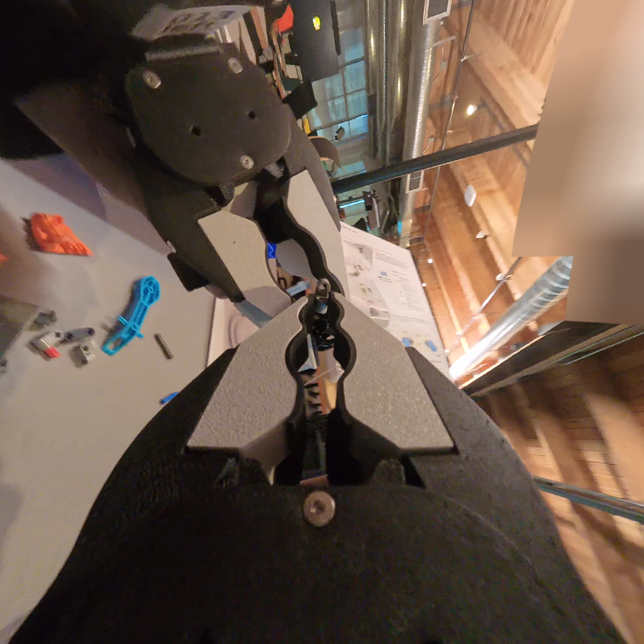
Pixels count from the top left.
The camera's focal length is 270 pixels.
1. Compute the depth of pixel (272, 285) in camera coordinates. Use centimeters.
14
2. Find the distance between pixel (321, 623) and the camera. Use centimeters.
4
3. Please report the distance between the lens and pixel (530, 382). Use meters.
4.07
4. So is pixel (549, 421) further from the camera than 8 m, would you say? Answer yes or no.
no
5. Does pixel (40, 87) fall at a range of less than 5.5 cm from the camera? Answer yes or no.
no
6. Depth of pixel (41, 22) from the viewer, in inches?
4
